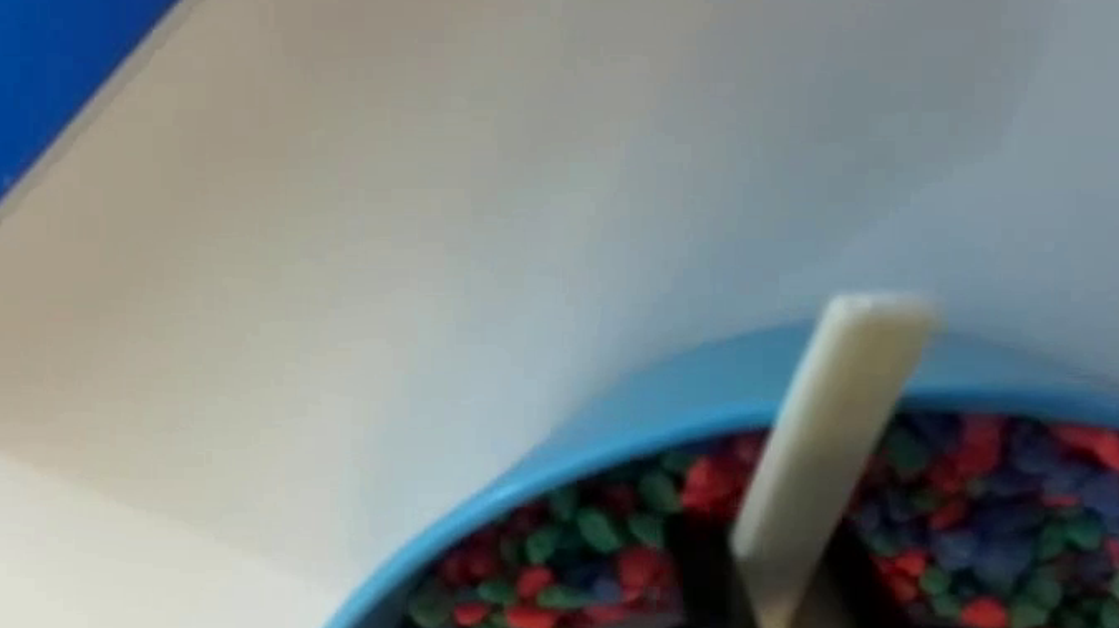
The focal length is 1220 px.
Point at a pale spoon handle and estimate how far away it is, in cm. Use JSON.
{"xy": [831, 425], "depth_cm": 13.5}
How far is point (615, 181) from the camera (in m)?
0.186
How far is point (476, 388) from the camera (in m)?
0.211
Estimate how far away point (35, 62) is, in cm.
13.9
